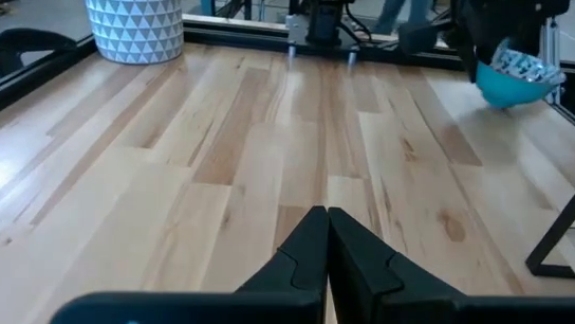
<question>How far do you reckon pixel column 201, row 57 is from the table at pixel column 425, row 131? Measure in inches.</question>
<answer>14.8 inches</answer>
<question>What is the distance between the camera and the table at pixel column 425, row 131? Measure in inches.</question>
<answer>16.8 inches</answer>
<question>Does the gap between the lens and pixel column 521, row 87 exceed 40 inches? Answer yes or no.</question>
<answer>No</answer>
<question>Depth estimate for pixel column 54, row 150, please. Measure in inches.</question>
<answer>13.5 inches</answer>
